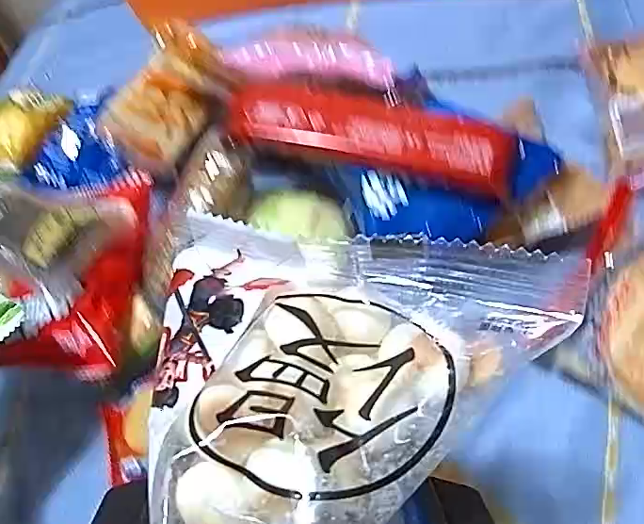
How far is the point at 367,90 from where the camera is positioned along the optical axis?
0.247 meters

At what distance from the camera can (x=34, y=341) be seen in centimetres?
25.4

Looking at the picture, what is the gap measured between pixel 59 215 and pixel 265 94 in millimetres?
110

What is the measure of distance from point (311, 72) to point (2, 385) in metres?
0.250

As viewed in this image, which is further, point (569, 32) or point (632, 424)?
point (569, 32)

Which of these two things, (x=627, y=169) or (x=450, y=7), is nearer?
(x=627, y=169)

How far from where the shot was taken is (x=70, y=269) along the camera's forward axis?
0.239 meters

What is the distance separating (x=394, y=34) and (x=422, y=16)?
2.5 cm

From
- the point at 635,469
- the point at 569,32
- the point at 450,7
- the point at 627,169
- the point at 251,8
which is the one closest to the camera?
the point at 635,469

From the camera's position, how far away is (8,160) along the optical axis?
32.6 cm

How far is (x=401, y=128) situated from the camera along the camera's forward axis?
0.219 metres

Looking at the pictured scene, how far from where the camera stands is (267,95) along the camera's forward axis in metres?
0.234

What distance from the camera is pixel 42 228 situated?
0.795ft

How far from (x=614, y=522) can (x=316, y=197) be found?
0.614 ft

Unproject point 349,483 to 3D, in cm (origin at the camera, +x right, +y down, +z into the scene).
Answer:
(0.4, 3.1, 7.7)

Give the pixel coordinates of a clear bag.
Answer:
[302,450]

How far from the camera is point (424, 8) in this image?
360 mm

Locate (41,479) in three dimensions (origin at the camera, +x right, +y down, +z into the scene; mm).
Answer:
(-148, 114, 267)
